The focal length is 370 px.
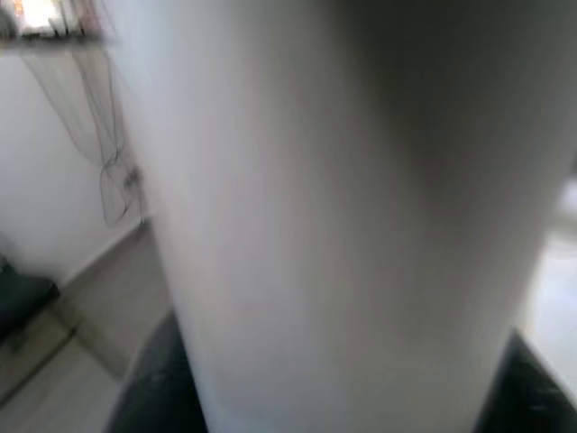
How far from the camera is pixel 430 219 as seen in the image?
47 mm

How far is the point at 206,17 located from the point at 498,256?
0.051 m

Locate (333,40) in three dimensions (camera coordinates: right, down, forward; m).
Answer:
(0.005, -0.020, 0.043)

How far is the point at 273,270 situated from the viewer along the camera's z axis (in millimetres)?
50

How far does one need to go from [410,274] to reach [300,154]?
0.022 meters

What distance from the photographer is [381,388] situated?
0.178ft

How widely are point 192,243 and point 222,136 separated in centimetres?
1.7

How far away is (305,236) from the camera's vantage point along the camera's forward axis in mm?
48

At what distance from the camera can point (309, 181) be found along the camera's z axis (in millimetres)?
46

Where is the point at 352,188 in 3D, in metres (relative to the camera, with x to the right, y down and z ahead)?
(0.008, -0.003, 0.046)

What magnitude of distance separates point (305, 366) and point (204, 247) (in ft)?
0.075

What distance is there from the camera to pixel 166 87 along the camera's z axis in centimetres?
6.7

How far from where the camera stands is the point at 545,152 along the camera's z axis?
0.262 ft

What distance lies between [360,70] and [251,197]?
0.067 feet

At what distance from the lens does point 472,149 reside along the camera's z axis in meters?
0.046

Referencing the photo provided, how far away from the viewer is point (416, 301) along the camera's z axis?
0.164ft

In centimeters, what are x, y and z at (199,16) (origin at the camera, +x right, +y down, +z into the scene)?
(-1.1, -2.4, 4.4)
